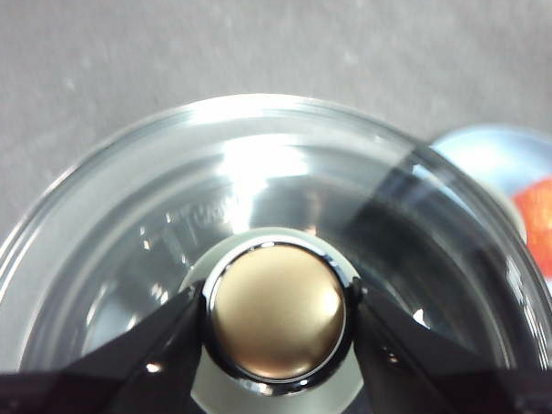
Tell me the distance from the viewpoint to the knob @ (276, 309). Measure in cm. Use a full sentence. Relative to the camera, the knob @ (276, 309) sits at a depth of 11.3 cm.
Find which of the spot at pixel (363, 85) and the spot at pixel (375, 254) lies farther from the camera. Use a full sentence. Measured from the camera, the farther of the spot at pixel (363, 85) and the spot at pixel (375, 254) is the spot at pixel (363, 85).
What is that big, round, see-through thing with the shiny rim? A glass lid
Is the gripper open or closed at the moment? It looks closed around the round gold-topped knob.
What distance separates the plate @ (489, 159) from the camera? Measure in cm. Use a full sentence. In camera coordinates, the plate @ (489, 159) has a depth of 38.4 cm.
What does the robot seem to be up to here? Moving a pot lid by its knob
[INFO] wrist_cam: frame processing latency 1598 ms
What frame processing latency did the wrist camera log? The logged frame processing latency was 1598 ms.
